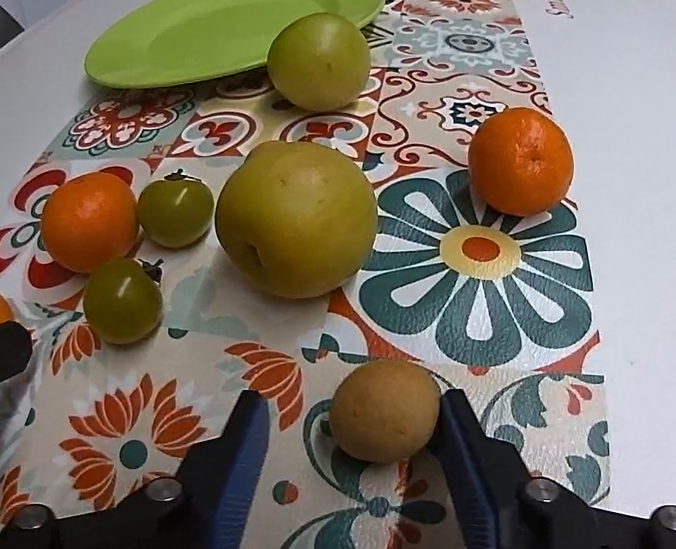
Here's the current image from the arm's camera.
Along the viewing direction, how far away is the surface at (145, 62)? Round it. 0.28 m
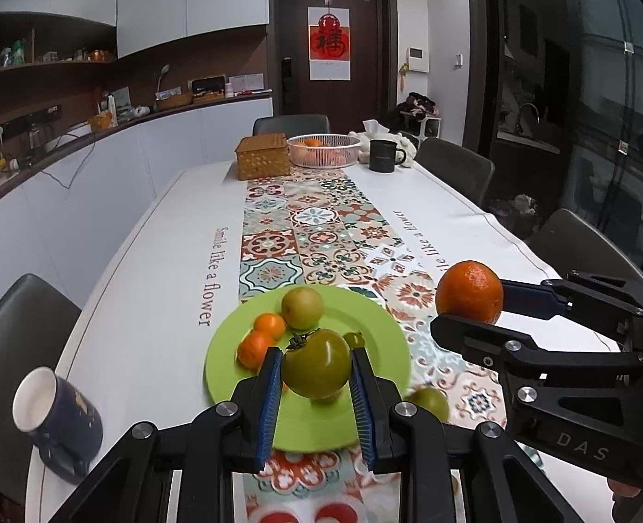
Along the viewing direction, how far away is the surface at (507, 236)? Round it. 0.55 m
